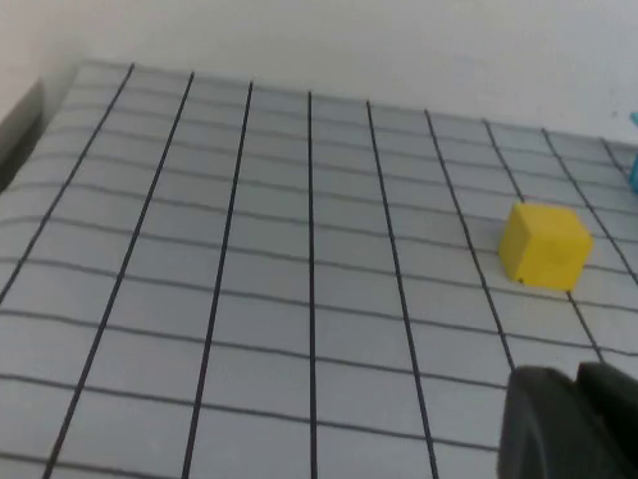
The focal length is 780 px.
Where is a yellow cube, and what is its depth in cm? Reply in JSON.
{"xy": [546, 243], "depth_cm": 43.2}
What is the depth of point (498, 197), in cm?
54.5
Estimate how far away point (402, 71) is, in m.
0.646
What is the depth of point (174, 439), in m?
0.304
